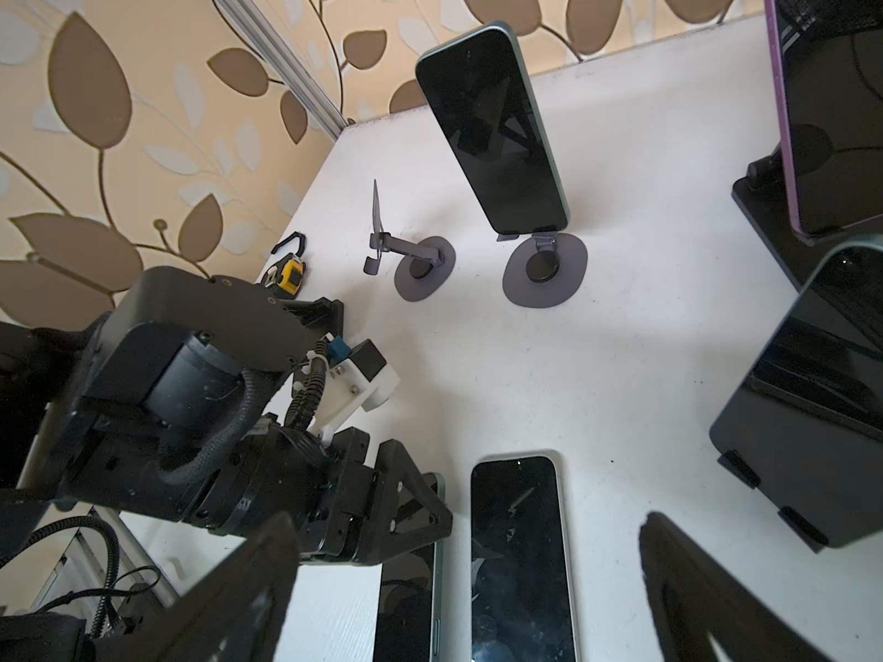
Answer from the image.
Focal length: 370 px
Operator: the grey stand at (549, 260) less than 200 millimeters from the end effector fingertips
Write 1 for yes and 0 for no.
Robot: 0
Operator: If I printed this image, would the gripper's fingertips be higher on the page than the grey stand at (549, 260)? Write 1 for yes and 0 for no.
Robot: 0
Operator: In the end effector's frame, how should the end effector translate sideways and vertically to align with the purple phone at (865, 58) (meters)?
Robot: right by 0.200 meters and up by 0.114 meters
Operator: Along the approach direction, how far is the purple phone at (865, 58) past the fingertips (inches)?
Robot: 6.1 inches
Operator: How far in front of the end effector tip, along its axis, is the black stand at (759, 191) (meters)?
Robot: 0.241 meters
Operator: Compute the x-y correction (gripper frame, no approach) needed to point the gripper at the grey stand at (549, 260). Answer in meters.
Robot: right by 0.082 meters and down by 0.026 meters
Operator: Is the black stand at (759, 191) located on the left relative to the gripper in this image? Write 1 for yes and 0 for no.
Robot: 0
